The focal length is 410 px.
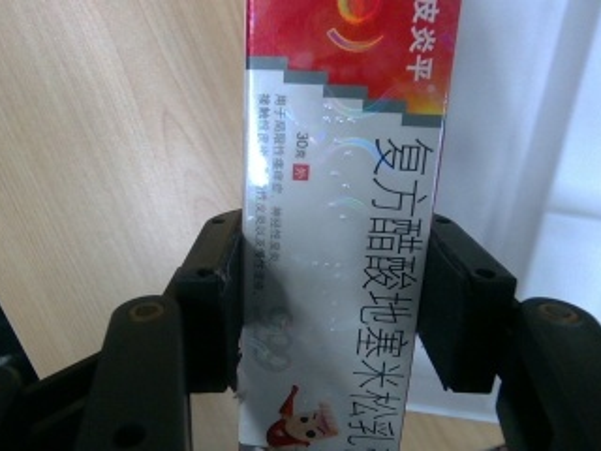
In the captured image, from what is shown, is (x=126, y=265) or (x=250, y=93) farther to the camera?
(x=126, y=265)

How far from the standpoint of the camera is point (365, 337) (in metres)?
0.08

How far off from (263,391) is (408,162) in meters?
0.06

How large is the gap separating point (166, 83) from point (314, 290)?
16.2 centimetres

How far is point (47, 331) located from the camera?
0.22 m

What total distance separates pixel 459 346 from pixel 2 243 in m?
0.23

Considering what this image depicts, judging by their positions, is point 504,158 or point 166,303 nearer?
point 166,303

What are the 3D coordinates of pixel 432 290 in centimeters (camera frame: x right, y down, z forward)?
(2.5, 1.2, 7.8)

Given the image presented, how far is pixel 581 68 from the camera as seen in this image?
0.21 metres

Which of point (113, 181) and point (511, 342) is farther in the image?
point (113, 181)

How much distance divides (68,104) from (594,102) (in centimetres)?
26.6

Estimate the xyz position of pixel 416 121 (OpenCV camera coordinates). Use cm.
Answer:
(2.0, -1.8, 7.2)

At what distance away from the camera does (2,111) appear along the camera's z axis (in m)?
0.20

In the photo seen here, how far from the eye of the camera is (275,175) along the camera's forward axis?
2.96 inches

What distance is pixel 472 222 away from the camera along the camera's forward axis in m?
0.22

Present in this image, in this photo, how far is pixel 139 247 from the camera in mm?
214

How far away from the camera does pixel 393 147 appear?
0.240 ft

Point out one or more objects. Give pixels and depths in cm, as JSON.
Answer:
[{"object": "glossy medicine box", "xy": [342, 233], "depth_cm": 7.7}]
